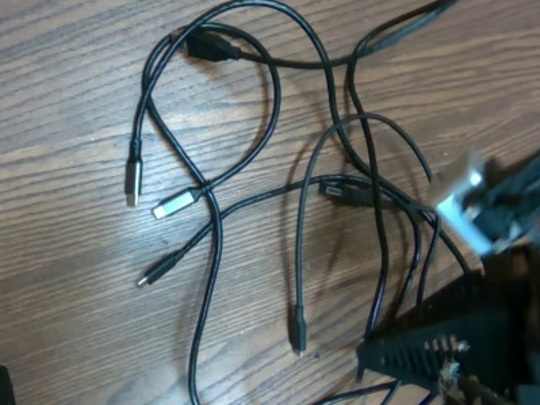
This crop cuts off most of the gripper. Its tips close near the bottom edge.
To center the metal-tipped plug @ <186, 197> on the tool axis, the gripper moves 0.032 m to the left and 0.035 m down.
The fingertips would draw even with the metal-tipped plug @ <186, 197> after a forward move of 0.210 m.
